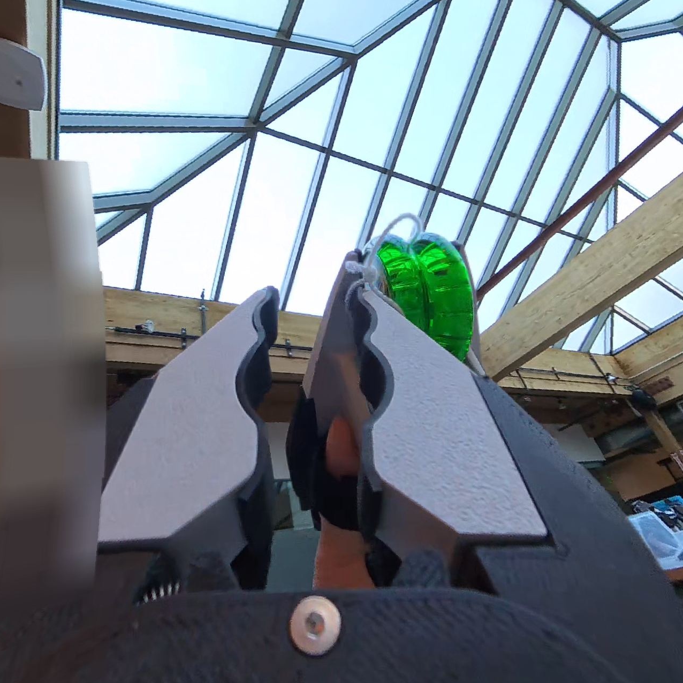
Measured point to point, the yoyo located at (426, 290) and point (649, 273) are 189.2 inches apart.
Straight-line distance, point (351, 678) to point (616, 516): 1.9 inches.
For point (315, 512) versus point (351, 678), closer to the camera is point (351, 678).
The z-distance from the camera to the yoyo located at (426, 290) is 5.8 inches.
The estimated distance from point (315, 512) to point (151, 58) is 155.5 inches.
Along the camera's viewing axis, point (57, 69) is 84.0 inches out.
